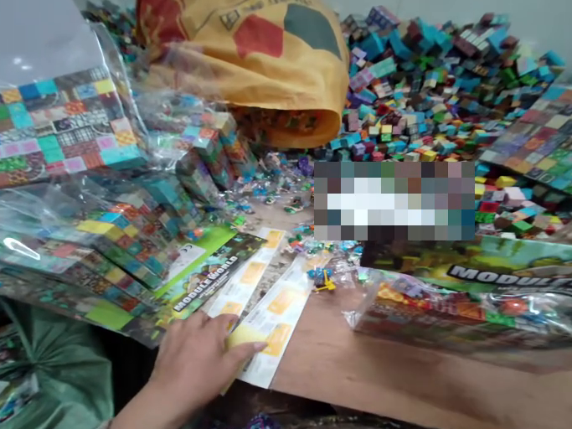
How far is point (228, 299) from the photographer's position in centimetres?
36.0

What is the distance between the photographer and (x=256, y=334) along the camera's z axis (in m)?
0.307

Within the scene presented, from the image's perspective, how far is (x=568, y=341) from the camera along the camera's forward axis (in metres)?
0.172

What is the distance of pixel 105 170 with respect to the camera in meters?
0.327

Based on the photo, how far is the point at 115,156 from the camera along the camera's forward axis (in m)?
0.318

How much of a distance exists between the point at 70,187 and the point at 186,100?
0.671 ft

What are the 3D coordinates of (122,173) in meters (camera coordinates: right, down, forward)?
(-0.191, -0.062, 0.335)

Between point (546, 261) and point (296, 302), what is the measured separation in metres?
0.263

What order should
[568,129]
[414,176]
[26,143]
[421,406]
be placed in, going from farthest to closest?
1. [414,176]
2. [568,129]
3. [26,143]
4. [421,406]

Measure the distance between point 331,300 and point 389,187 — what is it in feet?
1.323

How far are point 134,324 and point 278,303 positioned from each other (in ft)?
0.642

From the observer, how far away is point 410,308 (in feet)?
0.662

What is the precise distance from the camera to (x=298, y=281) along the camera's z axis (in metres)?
0.364

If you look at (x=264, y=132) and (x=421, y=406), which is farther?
(x=264, y=132)

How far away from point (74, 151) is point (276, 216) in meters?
0.298

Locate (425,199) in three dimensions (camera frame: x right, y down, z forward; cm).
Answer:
(29.8, -4.0, 57.0)

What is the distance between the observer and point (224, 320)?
0.287m

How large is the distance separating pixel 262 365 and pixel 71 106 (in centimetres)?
43.7

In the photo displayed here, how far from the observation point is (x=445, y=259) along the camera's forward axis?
172 millimetres

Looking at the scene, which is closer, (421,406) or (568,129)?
(421,406)

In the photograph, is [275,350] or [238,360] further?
[275,350]

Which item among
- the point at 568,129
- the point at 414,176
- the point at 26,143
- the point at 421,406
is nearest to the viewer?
the point at 421,406

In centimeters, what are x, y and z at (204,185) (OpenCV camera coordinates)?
(-12.7, -5.7, 43.9)
